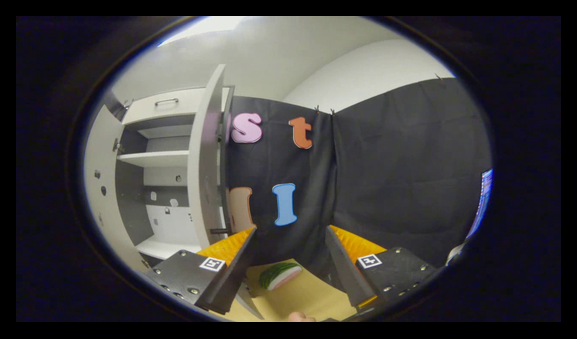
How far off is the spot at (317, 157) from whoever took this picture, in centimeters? Approximately 98.3 centimetres.
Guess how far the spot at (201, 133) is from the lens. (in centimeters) Approximately 14.8 centimetres.
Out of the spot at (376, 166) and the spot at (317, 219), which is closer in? The spot at (376, 166).
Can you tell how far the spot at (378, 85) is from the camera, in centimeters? Approximately 76.9 centimetres.
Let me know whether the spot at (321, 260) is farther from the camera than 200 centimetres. No.
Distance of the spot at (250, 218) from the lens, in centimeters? Approximately 72.3 centimetres.
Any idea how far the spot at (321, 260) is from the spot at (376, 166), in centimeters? Approximately 88.5 centimetres.
